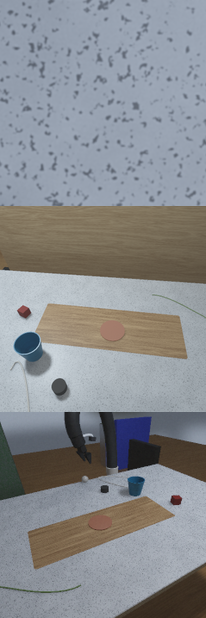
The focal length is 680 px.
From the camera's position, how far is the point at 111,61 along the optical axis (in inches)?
9.24

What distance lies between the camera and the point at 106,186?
0.238 metres

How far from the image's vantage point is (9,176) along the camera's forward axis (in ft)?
0.757

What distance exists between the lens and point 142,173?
0.790ft
